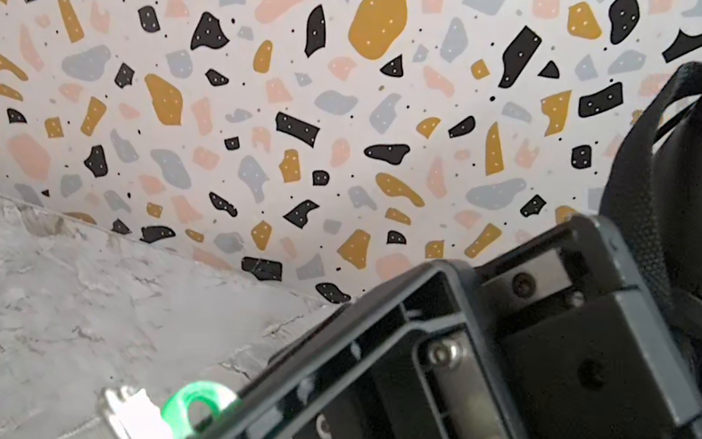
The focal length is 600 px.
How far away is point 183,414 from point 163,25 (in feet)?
2.059

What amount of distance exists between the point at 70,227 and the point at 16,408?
0.845 ft

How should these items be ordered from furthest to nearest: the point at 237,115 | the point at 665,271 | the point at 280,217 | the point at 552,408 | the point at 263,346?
the point at 280,217 > the point at 237,115 > the point at 263,346 > the point at 665,271 > the point at 552,408

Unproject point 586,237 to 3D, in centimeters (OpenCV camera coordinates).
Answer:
(4.9, 0.5, 13.9)

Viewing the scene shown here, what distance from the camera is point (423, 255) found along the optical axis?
785mm

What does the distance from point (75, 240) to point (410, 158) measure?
15.94 inches

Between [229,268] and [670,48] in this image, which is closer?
[670,48]

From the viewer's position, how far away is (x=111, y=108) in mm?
698

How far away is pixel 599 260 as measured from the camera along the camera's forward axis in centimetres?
13.7

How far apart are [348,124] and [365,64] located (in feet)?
0.216

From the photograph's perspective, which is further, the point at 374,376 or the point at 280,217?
the point at 280,217

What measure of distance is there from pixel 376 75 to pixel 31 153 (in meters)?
0.447

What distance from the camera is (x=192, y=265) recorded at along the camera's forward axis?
705mm

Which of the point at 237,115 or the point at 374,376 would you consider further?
the point at 237,115

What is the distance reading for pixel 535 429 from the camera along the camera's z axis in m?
0.135

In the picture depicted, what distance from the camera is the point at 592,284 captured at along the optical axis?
13.8 centimetres

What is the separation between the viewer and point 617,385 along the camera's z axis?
0.416ft

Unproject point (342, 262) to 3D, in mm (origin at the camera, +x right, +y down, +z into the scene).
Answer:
(-18, 57, 794)

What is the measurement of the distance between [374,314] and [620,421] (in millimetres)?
52

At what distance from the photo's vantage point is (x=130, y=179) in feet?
2.432

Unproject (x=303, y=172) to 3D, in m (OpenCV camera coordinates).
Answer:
(-0.064, -0.050, 0.734)

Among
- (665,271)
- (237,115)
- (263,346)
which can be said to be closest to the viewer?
(665,271)

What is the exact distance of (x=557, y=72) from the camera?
2.229 feet
